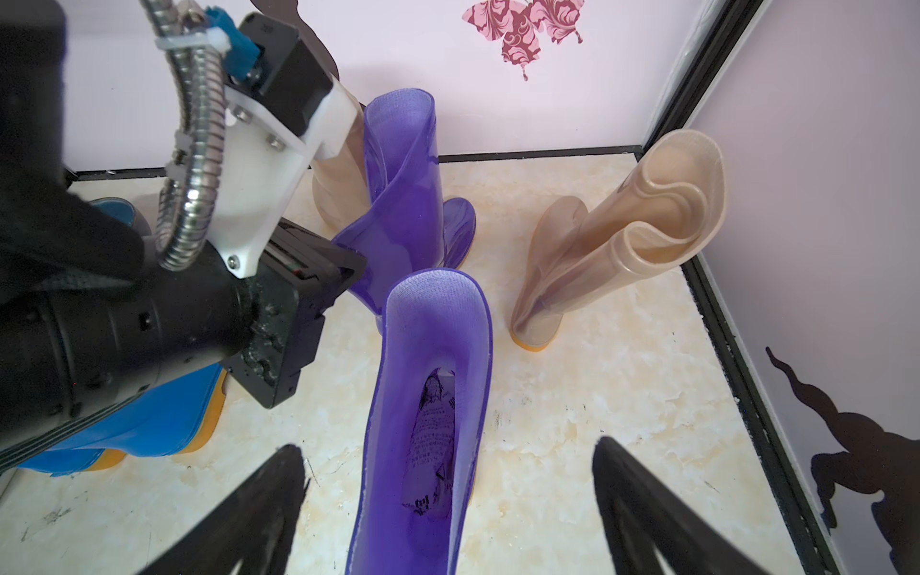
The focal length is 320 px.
(1) gap between jaw tips and the beige boot seen at (599, 250)?
Solution: 180mm
